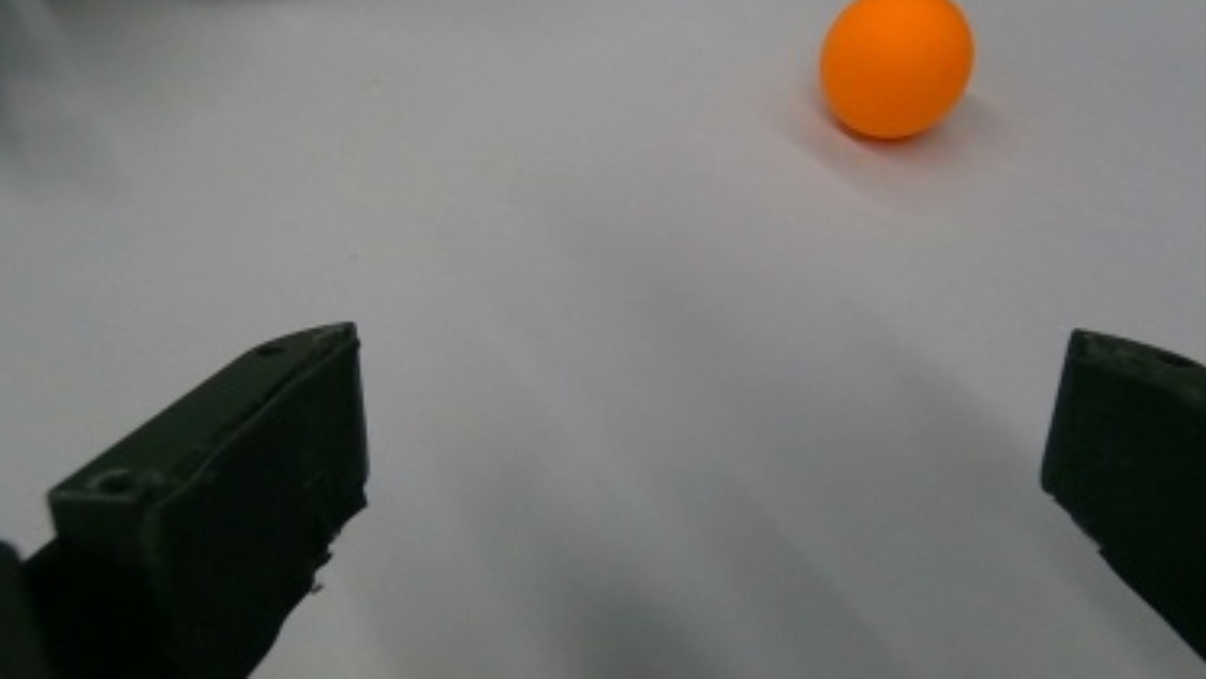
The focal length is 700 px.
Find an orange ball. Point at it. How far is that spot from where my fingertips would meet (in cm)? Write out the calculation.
Where the fingertips would meet: at (687, 333), depth ~ 11.2 cm
Orange ball: at (895, 65), depth ~ 17.9 cm
Forward = object depth - fingertip depth = 17.9 - 11.2 = 6.7 cm
Right of the fingertips ~ 5.9 cm
Down from the fingertips ~ -6.5 cm
Total distance = sqrt(forward**2 + right**2 + down**2) = sqrt(6.7**2 + 5.9**2 + (-6.5)**2) = 11.0 cm
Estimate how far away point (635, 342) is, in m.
0.164
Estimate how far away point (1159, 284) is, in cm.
16.7
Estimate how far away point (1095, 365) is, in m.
0.082
